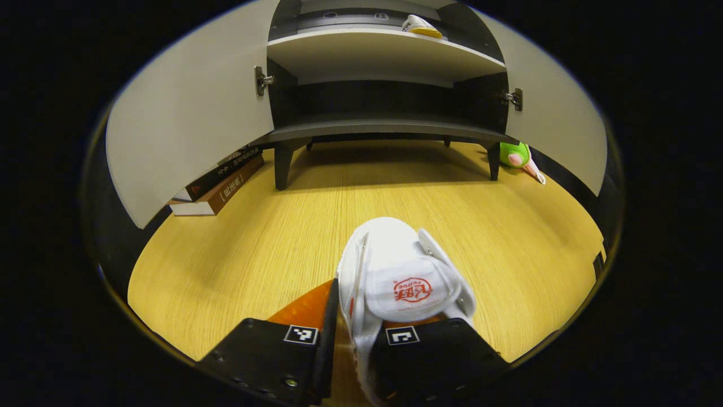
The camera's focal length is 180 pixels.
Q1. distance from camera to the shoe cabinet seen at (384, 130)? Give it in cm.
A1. It's about 22.7 cm away.

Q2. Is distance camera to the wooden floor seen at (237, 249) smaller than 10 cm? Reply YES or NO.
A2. NO

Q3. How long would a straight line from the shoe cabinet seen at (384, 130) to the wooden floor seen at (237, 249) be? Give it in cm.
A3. They're about 27.7 cm apart.

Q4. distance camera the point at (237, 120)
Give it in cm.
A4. 15.8 cm from the camera.

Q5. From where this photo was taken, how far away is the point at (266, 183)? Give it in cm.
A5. Somewhere near 35.5 cm.

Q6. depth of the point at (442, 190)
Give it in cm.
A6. 28.8 cm from the camera.

